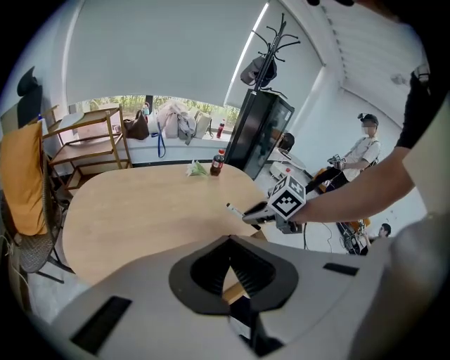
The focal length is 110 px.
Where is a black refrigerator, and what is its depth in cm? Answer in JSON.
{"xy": [264, 117], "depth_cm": 86.2}
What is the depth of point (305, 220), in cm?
22.2
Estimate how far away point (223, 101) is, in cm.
111.1
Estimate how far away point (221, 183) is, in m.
0.588
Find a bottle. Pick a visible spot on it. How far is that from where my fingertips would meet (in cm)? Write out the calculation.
Where the fingertips would meet: pixel (233, 230), depth ≈ 11.0 cm
Bottle: pixel (218, 162), depth ≈ 54.8 cm
Ahead = object depth - fingertip depth = 54.8 - 11.0 = 43.8 cm
Right of the fingertips ≈ -5.1 cm
Down from the fingertips ≈ -15.4 cm
Distance = sqrt(ahead^2 + right^2 + down^2) = sqrt(43.8^2 + (-5.1)^2 + (-15.4)^2) = 46.7 cm
